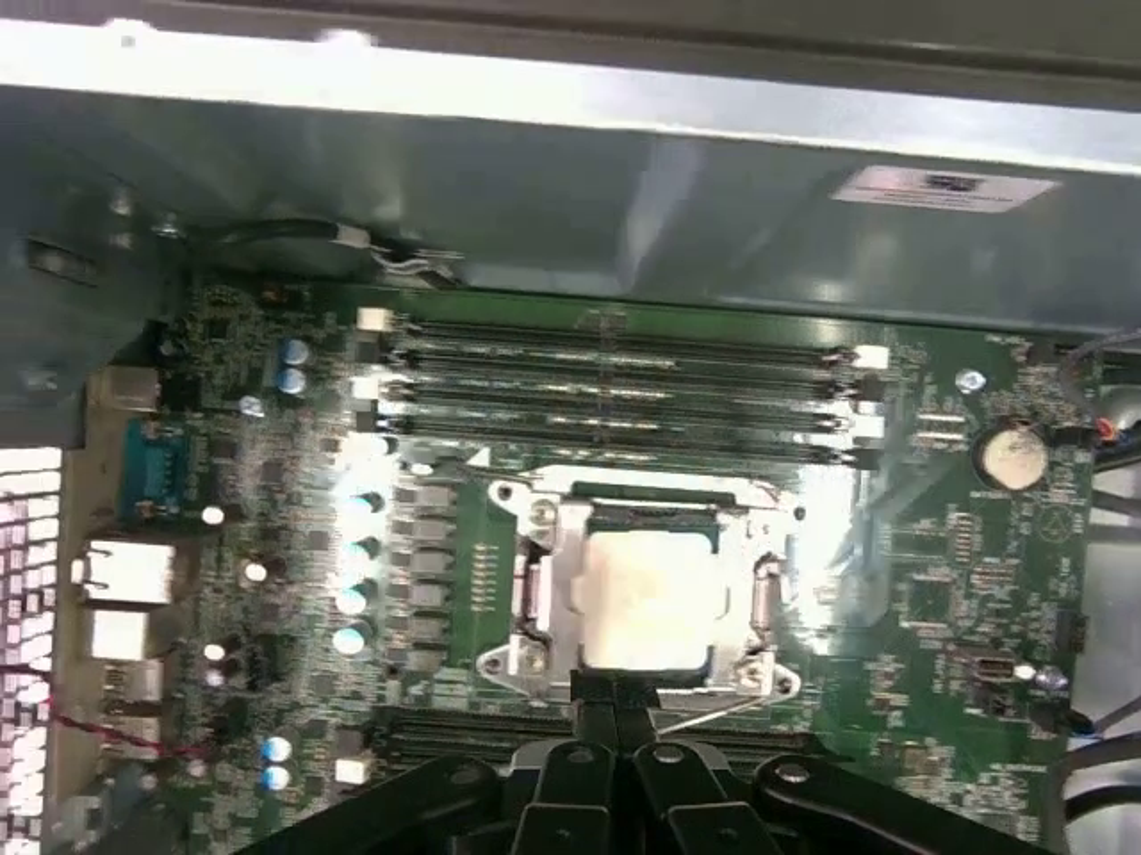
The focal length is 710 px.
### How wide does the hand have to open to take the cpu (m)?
That'd be about 0.047 m.

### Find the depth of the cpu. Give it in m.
It's 0.220 m away.

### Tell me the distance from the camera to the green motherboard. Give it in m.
Approximately 0.230 m.

